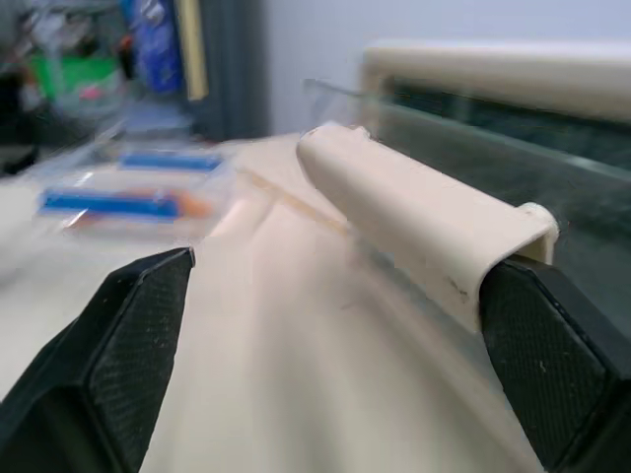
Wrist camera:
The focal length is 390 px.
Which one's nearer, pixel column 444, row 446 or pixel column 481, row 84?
pixel column 481, row 84
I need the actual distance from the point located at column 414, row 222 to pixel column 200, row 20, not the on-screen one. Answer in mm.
1163
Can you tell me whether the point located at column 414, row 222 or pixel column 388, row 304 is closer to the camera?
point located at column 414, row 222
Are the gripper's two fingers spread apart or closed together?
Spread apart
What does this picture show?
A black two-fingered gripper is at a cream-coloured curved plastic piece above a pale surface, with clear and blue items and clutter blurred in the background.
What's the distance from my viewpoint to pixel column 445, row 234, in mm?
92
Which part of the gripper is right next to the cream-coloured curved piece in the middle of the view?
The right-hand black finger is right next to it.
